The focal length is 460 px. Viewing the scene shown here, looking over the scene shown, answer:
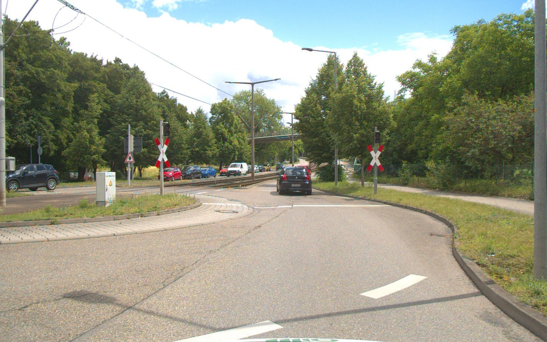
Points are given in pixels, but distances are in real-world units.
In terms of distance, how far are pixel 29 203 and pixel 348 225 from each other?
492 inches

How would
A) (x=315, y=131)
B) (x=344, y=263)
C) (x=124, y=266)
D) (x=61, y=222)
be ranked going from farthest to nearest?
1. (x=315, y=131)
2. (x=61, y=222)
3. (x=344, y=263)
4. (x=124, y=266)

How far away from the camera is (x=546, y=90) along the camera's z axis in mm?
6317

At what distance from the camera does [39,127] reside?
4192 cm

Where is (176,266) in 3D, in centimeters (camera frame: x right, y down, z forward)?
(-155, 144, 704)

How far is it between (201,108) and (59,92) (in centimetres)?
2382

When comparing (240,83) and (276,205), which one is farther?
(240,83)

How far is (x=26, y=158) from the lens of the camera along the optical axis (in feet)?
175

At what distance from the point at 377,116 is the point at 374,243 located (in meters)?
17.0

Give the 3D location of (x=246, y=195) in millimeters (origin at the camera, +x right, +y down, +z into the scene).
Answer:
(-1609, 1318, 23053)

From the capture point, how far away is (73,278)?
6.22 meters

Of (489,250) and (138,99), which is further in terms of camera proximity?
(138,99)

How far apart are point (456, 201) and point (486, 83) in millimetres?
19531

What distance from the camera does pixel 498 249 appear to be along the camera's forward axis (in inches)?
301

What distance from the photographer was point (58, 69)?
4455 cm

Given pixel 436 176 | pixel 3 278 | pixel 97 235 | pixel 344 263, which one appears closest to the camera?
pixel 3 278

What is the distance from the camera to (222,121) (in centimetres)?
7819

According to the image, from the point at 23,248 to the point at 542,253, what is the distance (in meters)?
8.39

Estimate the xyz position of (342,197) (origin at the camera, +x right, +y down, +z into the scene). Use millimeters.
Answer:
(3171, 1366, 22823)

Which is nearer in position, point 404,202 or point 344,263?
point 344,263

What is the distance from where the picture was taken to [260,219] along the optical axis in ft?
43.8

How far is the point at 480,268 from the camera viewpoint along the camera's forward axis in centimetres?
675

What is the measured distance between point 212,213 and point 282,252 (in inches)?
250
